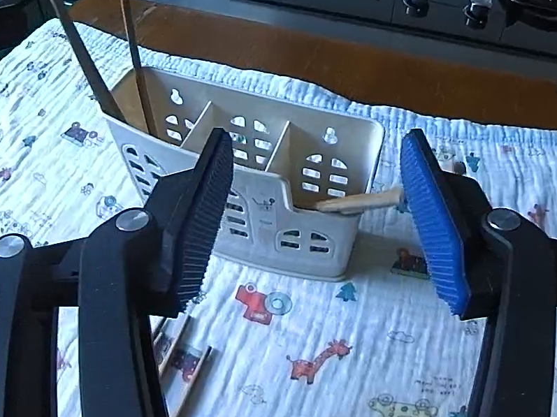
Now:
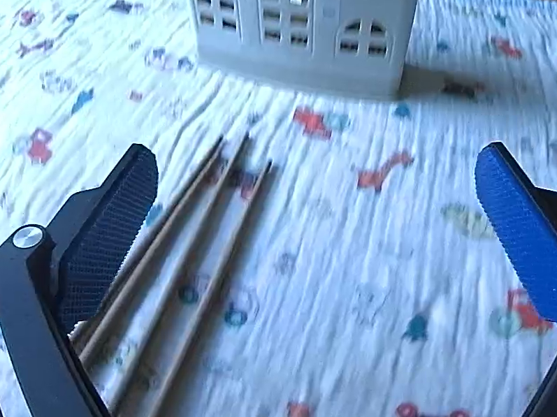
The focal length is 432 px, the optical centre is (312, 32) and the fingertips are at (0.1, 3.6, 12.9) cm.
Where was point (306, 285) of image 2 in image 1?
out of view
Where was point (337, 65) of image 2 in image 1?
[279, 254]
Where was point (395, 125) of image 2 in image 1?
[337, 309]
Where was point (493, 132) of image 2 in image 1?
[439, 316]
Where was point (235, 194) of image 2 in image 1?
[177, 374]
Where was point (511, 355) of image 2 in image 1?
out of view
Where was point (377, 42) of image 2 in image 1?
[318, 245]
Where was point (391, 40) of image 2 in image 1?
[333, 244]
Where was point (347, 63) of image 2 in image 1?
[290, 254]
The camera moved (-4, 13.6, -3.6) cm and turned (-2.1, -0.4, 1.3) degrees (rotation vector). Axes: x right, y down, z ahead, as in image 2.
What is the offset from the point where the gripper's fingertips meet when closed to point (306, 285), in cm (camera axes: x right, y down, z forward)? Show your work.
Match in image 1: out of view, so can't triangulate
Depth by eye ≈ 22.6 cm
Right of the camera ≈ -0.4 cm
Down from the camera ≈ 15.1 cm
Offset = (right, down, depth) - fingertips = (-0.4, 15.1, 22.6) - (0.1, 3.6, 12.9) = (-0.5, 11.5, 9.7) cm
Between the fingers? no
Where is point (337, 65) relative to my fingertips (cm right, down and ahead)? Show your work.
Match in image 1: (279, 254)
Lens distortion: too large to triangulate
Depth by eye ≈ 34.6 cm
Right of the camera = (x - centre x) × depth / focal length = (337 - 312) × 34.6 / 432 = 2.0 cm
Down from the camera = (y - centre y) × depth / focal length = (65 - 32) × 34.6 / 432 = 2.6 cm
Offset = (right, down, depth) - fingertips = (2.0, 2.6, 34.6) - (0.1, 3.6, 12.9) = (1.9, -1.0, 21.7) cm
Between the fingers? no
